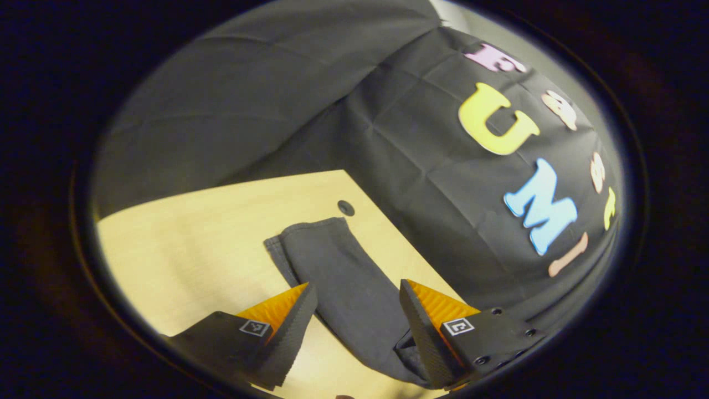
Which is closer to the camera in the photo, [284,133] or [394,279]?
[394,279]

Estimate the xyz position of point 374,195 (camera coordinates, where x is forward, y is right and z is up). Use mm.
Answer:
(953, 111, 49)

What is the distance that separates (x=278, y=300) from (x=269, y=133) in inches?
44.00

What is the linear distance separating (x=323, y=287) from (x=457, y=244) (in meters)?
0.709

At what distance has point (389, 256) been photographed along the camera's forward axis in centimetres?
50.7

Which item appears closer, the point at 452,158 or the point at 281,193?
the point at 281,193

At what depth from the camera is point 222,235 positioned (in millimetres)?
240

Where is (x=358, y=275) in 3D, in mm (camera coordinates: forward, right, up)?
(371, 10, -184)

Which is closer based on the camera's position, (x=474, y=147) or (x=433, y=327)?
(x=433, y=327)

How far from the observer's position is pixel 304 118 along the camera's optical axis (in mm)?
1011

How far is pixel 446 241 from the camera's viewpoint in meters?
0.762

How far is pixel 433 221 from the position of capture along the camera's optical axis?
2.589 feet

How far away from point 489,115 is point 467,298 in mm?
1093

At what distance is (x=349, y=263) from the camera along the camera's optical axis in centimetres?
38.3

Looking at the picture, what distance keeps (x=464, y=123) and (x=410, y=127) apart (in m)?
0.281

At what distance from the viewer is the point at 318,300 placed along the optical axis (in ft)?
0.872

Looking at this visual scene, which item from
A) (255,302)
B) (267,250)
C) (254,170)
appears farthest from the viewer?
(254,170)

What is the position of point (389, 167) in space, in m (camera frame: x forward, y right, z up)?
(0.895, 0.182, 0.218)

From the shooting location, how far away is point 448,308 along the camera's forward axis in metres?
0.082

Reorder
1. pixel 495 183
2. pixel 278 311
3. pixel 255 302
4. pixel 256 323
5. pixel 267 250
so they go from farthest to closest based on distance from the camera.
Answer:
pixel 495 183
pixel 267 250
pixel 255 302
pixel 278 311
pixel 256 323

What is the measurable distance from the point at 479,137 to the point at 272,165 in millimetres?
1397

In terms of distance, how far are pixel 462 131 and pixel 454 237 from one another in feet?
1.867

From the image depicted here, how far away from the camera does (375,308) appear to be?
321 mm
